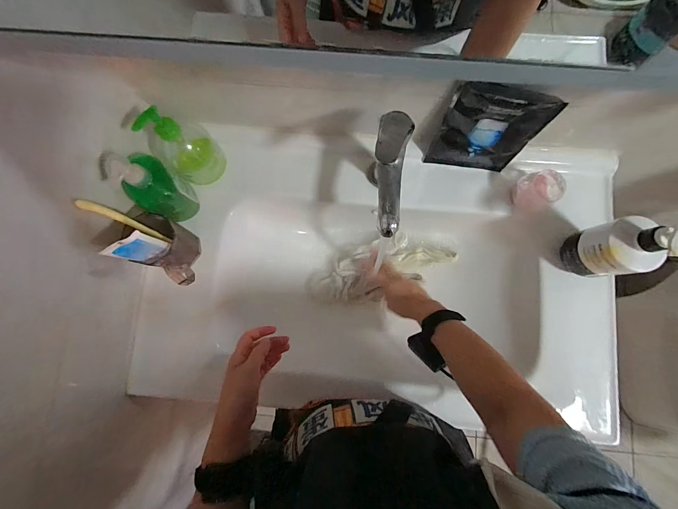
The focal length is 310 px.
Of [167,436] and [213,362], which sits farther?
[167,436]

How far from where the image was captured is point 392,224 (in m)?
0.42

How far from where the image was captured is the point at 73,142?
15.02 inches

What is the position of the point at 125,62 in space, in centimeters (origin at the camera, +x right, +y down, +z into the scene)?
(-29.3, -26.4, 42.5)

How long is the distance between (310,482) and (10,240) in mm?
425

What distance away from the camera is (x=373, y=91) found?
466 millimetres

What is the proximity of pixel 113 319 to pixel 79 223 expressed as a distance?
15.7 centimetres

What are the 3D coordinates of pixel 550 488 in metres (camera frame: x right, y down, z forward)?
(0.167, 0.184, 0.244)

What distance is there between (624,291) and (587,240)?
45.47 inches

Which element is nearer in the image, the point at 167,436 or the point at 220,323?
the point at 220,323

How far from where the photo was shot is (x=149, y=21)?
0.49 meters

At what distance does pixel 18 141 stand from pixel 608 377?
33.09 inches

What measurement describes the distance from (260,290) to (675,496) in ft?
5.65

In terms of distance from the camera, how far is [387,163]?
348 mm

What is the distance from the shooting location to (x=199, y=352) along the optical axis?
0.53 m

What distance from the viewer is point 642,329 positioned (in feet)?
3.58

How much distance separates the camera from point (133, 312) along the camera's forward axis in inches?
20.05

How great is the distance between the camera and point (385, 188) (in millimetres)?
430

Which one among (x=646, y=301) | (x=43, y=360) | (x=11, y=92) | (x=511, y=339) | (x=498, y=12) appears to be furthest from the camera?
(x=646, y=301)

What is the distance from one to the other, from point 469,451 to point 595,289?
34.1 cm

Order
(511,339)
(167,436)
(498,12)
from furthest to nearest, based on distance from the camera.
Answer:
(167,436) > (511,339) > (498,12)

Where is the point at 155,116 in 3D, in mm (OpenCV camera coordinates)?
(-247, -185, 416)

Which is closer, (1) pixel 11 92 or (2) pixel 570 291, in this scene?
(1) pixel 11 92
